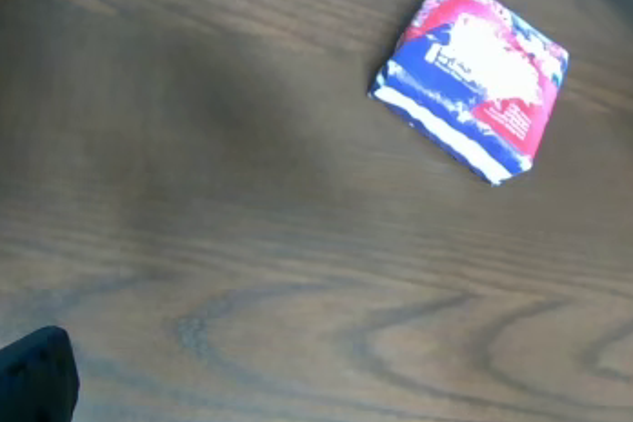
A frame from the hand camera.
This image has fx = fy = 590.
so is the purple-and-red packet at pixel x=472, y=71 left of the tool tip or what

no

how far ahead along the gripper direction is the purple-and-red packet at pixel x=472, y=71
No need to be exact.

The purple-and-red packet at pixel x=472, y=71: 15 inches.

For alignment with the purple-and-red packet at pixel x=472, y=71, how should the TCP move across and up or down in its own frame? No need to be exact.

The gripper should go 4 inches to the right and 3 inches down.

